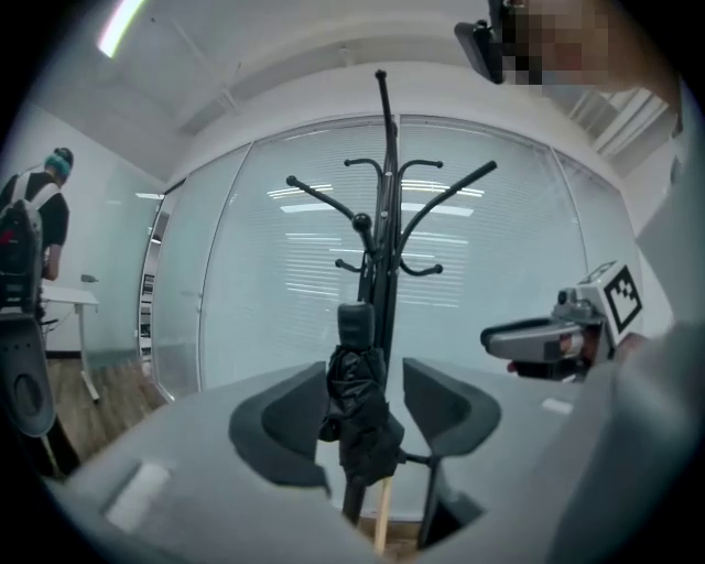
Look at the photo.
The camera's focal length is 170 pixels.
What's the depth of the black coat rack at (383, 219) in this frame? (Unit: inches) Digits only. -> 11.2
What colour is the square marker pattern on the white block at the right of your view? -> The marker is black and white.
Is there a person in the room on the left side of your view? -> Yes, there is.
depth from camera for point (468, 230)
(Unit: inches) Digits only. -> 26.6
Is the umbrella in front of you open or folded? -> Folded up.
